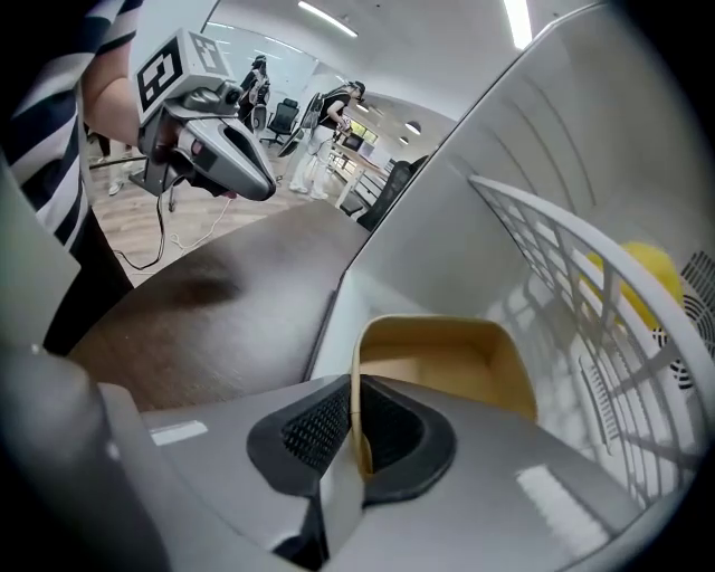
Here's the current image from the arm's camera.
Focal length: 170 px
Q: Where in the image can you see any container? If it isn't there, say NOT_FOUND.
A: column 447, row 359
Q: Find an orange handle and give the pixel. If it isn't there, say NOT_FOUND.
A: NOT_FOUND
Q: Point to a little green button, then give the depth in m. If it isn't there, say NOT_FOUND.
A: NOT_FOUND
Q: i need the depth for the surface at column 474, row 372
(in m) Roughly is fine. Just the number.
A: 0.14
